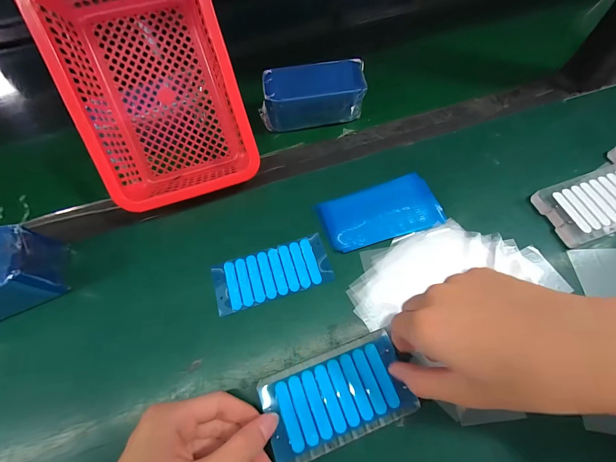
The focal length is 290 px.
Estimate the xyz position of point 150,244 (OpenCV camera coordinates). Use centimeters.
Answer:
(-17.8, 1.5, 32.8)

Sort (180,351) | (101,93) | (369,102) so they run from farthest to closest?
(369,102), (101,93), (180,351)

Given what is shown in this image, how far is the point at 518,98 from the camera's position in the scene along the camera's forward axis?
38.3cm

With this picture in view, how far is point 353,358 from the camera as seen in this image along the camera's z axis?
25.2cm

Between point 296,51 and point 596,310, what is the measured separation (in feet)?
2.554

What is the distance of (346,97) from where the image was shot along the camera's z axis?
35.2 centimetres

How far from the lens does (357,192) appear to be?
0.329m

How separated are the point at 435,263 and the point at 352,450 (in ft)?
0.608

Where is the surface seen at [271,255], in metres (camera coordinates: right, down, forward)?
(-0.038, 0.026, 0.304)

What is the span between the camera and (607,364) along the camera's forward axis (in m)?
0.145

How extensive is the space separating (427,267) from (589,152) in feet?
0.851

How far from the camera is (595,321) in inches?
5.90

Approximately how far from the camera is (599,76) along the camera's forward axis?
36.5 centimetres

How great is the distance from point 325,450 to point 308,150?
305mm

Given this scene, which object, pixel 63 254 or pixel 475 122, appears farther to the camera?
pixel 475 122

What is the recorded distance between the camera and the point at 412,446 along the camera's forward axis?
9.78 inches

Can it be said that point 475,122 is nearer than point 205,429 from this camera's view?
No

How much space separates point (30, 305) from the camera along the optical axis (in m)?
0.282

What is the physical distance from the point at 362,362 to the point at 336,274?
85mm

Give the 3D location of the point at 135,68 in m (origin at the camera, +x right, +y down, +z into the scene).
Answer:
(-0.191, -0.179, 0.319)

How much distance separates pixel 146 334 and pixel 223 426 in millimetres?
120

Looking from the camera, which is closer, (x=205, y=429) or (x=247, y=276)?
(x=205, y=429)

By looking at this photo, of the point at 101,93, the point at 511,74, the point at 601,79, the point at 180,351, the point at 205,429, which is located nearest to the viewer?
the point at 205,429
